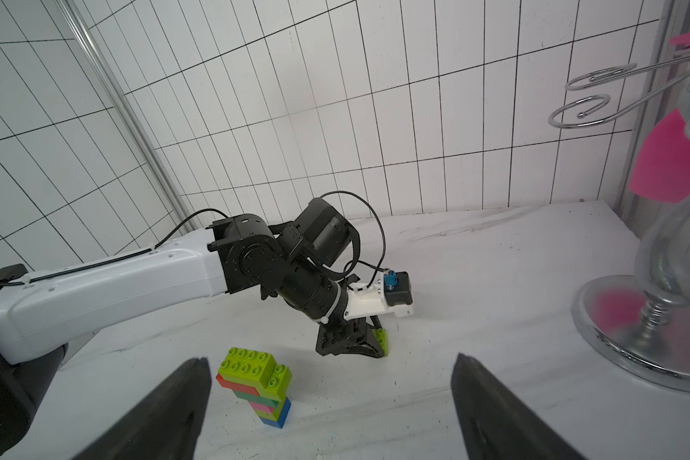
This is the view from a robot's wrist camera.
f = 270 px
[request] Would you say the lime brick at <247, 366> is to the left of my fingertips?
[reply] yep
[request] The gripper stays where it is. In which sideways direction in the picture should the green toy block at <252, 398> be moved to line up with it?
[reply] right
